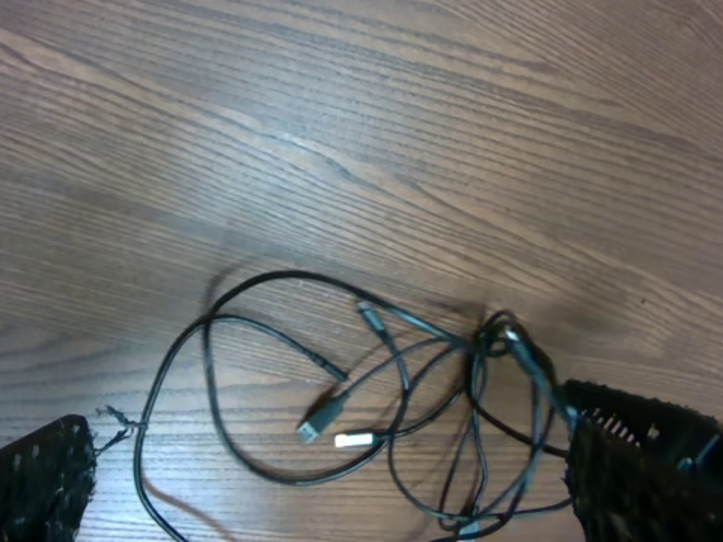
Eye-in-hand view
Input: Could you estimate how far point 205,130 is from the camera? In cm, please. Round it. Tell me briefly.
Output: Point 205,130 is at a depth of 30 centimeters.
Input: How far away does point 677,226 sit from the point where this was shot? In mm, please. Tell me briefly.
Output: Looking through the camera, point 677,226 is about 458 millimeters away.
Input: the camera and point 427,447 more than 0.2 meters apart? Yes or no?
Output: yes
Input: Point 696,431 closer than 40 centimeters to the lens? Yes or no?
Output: yes
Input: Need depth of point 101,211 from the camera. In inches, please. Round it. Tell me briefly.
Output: Point 101,211 lies at roughly 11 inches from the camera.
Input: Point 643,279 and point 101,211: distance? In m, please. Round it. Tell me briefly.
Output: Point 101,211 lies at a distance from point 643,279 of about 0.45 meters.
